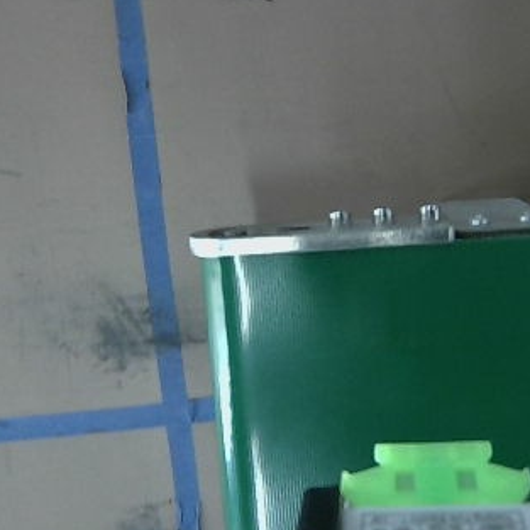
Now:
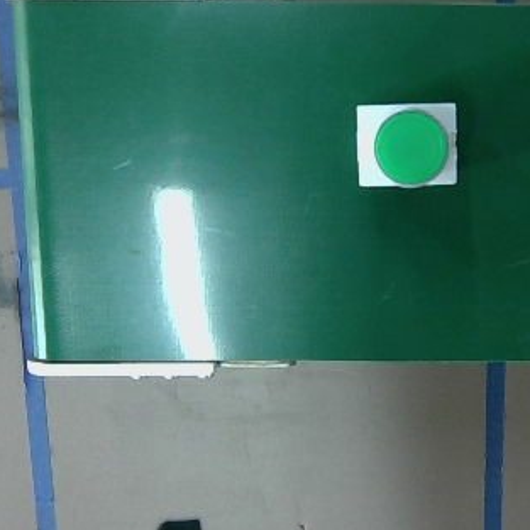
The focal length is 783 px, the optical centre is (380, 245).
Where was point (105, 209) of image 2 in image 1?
hidden
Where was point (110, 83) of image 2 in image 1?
[334, 348]
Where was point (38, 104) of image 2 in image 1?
[242, 379]
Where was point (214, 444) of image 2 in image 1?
out of view
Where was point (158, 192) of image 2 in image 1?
hidden
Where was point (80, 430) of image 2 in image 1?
out of view
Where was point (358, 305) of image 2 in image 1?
out of view
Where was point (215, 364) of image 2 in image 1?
out of view
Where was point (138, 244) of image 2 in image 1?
out of view
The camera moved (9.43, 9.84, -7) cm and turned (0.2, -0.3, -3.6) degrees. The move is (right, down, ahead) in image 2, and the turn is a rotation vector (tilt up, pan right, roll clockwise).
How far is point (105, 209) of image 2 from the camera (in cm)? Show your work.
Same point in image 1: hidden, so can't triangulate
Estimated depth: about 32.9 cm
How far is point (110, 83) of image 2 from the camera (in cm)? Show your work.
Same point in image 1: (334, 348)
Lens distortion: small
With the camera's turn undone = (334, 348) rotated by (-0.2, 0.3, 3.6) degrees = (332, 348)
Parallax in y = 348 - 83 = 265 px
Pixels from centre = 348 - 245 = 103 px
Depth = (focal length * move down - pixels from centre * move ahead) / parallax = (783 * 9.84 - 103 * (-7)) / 265 = (7704.72 - (-721)) / 265 = 8425.72 / 265 = 31.8 cm
